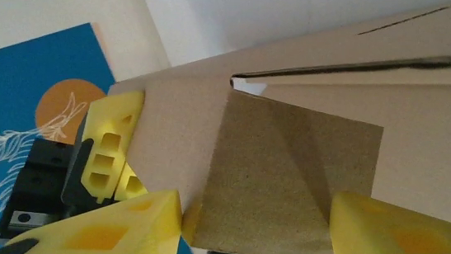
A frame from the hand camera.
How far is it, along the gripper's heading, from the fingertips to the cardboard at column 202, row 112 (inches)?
1 inch

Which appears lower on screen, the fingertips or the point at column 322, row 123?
the fingertips

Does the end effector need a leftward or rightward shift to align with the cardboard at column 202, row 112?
left

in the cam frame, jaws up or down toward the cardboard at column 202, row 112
up

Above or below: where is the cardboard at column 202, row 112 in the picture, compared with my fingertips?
above

